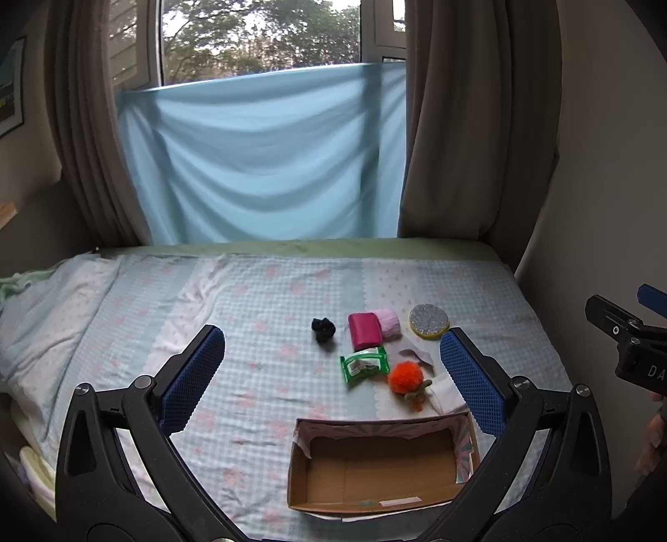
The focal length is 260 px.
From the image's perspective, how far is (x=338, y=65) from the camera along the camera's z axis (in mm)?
753

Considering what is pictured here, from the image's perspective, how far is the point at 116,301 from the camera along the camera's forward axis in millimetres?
685

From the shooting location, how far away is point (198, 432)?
40.6 centimetres

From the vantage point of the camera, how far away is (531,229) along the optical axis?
809 millimetres

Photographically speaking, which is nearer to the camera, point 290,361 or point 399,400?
point 399,400

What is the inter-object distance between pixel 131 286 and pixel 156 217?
1.614ft

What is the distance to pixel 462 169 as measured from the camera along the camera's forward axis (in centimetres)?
75.4

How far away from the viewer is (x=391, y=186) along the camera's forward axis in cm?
105.2

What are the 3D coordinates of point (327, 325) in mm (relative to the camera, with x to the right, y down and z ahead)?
(-14, 168, 602)

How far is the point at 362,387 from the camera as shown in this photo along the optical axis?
517 mm

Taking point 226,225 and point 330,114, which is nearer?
point 330,114

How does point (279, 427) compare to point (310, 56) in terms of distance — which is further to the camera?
point (310, 56)

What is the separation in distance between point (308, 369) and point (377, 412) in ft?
0.616

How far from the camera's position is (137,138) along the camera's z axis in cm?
84.2

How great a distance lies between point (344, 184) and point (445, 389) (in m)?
0.845

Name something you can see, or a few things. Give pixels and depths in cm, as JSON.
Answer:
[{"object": "orange pompom toy", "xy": [405, 378], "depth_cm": 47.1}, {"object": "magenta pouch", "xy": [365, 336], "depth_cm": 57.9}, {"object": "pink knit roll", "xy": [388, 323], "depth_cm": 60.7}, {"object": "green tissue pack", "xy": [364, 364], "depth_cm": 52.9}, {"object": "blue cloth", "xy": [267, 159], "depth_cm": 96.7}, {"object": "black scrunchie", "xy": [323, 329], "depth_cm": 59.5}]

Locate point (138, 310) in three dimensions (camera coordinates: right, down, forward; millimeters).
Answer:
(-652, 184, 665)

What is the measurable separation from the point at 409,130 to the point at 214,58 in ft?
2.624
